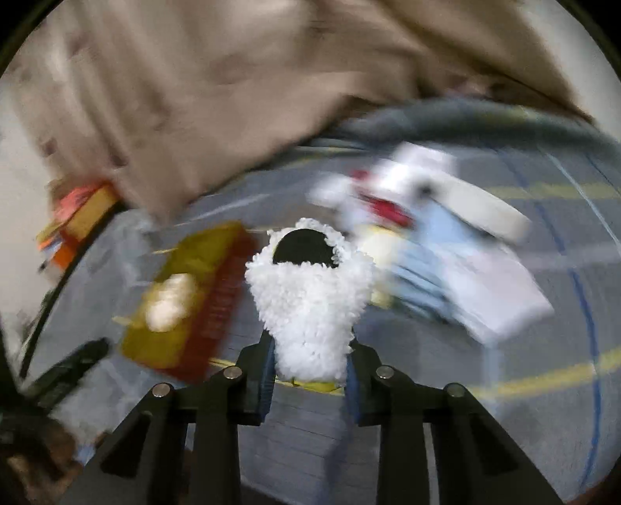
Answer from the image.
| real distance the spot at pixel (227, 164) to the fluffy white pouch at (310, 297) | 55.4 centimetres |
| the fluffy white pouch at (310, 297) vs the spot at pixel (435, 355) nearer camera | the fluffy white pouch at (310, 297) |
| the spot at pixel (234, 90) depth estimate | 42.4 centimetres |
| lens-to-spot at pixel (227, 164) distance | 55.4 centimetres |
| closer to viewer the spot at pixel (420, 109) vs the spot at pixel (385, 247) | the spot at pixel (385, 247) |
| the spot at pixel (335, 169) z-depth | 42.3 centimetres |
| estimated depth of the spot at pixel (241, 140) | 49.5 centimetres |
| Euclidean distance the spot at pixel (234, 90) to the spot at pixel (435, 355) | 57.2 centimetres |
